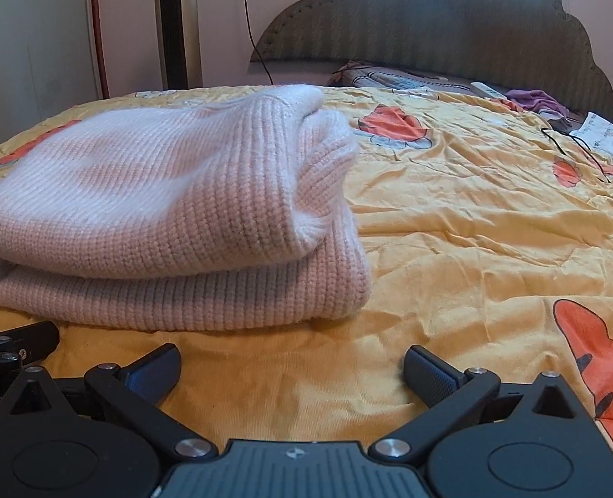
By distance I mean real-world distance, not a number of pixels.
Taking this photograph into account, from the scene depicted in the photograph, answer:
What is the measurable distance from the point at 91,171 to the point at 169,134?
61 mm

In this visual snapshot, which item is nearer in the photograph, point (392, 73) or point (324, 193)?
point (324, 193)

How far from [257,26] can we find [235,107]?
130.5cm

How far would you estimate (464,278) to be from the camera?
0.181 m

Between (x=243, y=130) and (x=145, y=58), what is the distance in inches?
61.03

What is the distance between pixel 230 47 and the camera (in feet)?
4.063

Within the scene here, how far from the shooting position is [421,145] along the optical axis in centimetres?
36.6

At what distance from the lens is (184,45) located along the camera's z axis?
853mm

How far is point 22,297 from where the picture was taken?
13.6 centimetres

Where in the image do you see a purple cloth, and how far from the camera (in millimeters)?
(535, 99), 876 millimeters

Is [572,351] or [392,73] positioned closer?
[572,351]

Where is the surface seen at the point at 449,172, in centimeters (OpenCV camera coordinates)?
(14.0, -7.6, 30.6)

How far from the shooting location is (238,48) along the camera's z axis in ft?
4.076

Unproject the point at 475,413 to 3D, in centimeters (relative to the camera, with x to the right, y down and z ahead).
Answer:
(4.3, 4.0, 7.0)

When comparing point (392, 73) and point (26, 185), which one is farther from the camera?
point (392, 73)

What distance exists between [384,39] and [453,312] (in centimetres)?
143.5

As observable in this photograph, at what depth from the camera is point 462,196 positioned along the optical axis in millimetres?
264

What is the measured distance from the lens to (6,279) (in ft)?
0.453
